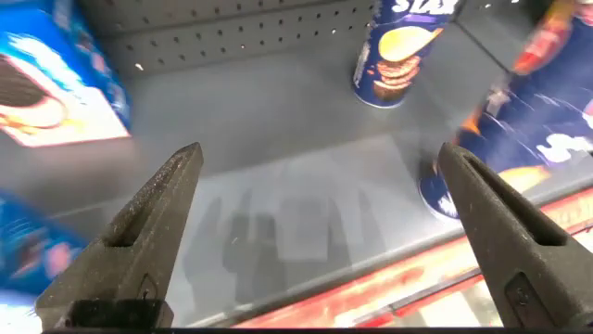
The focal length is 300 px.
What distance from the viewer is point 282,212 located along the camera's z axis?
0.895 feet

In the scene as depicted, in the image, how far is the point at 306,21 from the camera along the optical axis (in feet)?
1.249

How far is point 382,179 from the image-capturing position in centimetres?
30.0

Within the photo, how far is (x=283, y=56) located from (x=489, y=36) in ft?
1.077

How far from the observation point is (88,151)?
29.4 centimetres

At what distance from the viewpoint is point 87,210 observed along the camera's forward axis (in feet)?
0.865

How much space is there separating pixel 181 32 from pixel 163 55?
35 millimetres

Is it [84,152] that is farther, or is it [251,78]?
[251,78]

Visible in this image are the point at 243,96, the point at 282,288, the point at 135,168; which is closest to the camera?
the point at 282,288

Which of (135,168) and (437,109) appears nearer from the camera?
(135,168)

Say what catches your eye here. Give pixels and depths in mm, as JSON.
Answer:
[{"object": "can", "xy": [398, 51], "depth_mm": 293}]

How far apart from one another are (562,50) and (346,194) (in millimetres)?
180

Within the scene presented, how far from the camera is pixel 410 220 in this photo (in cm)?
27.8

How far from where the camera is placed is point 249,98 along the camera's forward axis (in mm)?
344

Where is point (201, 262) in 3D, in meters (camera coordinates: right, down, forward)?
(-0.077, 0.074, 0.245)

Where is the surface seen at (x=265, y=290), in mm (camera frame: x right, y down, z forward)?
(-24, 94, 236)

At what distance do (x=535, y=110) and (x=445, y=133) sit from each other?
15.7 cm

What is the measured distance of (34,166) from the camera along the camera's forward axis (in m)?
0.281
